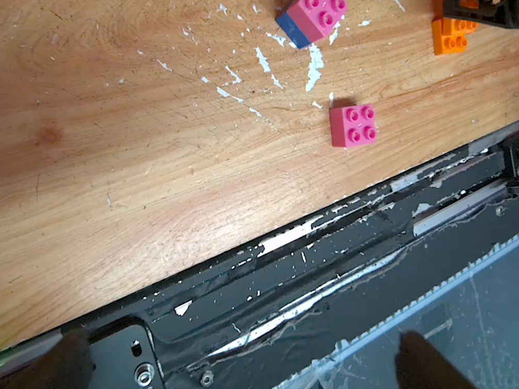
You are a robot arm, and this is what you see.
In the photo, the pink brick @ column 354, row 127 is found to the right of the gripper.
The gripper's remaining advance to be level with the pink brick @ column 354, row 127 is 8.1 inches.
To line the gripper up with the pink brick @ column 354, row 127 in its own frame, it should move 3.7 inches right and 1.0 inches down.
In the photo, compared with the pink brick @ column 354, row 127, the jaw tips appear lower.
